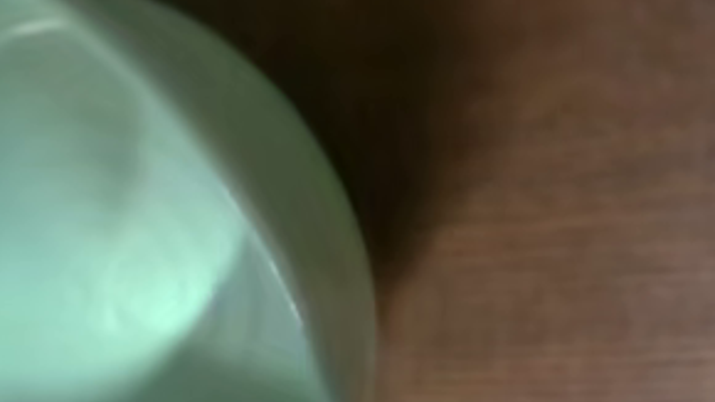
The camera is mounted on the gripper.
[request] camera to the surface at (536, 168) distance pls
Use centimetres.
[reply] Estimated at 11.3 centimetres.
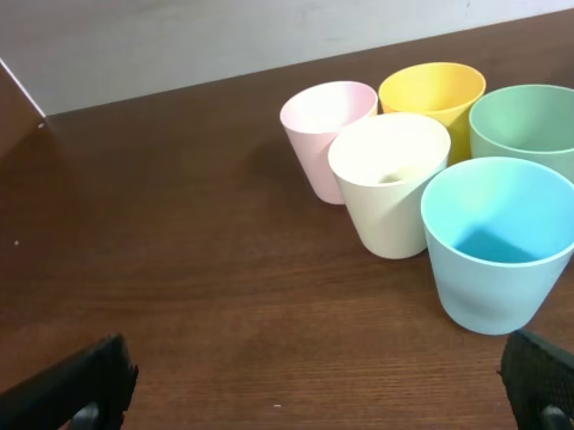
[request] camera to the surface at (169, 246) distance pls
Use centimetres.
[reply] Estimated at 36.5 centimetres.
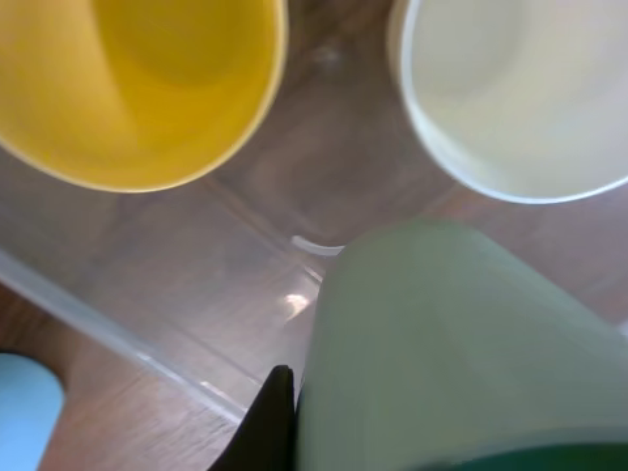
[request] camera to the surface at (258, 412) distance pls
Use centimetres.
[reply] Estimated at 7.0 centimetres.
